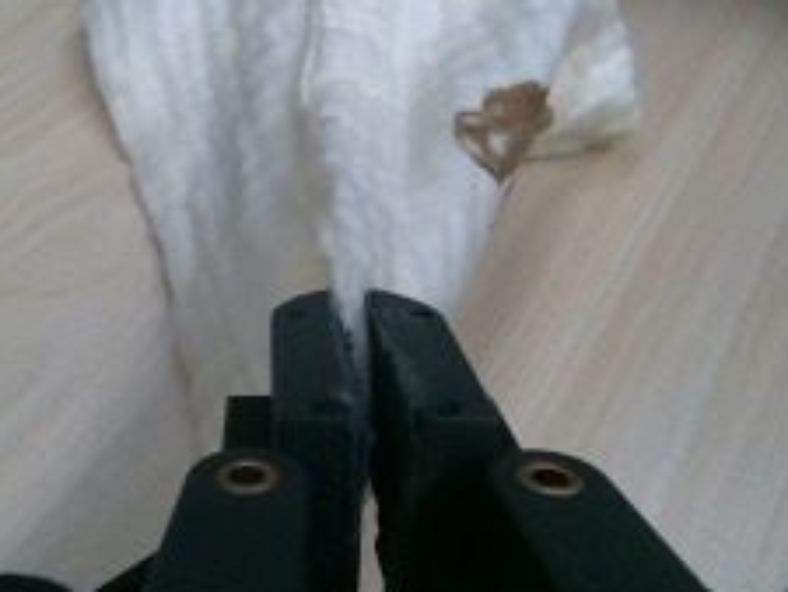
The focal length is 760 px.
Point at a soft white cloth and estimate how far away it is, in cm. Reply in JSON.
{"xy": [330, 36], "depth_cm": 17.8}
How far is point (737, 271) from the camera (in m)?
0.201
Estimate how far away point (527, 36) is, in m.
0.188
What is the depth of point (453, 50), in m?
0.185
